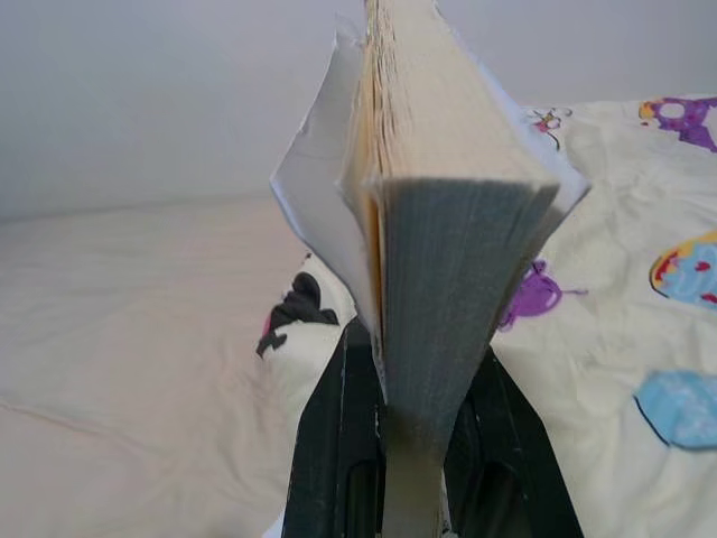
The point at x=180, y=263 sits 81.0 cm from the camera.
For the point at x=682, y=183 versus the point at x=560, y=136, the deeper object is the point at x=560, y=136.
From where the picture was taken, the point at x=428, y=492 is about 8.3 cm away.
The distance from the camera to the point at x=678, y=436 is 24.6 cm.
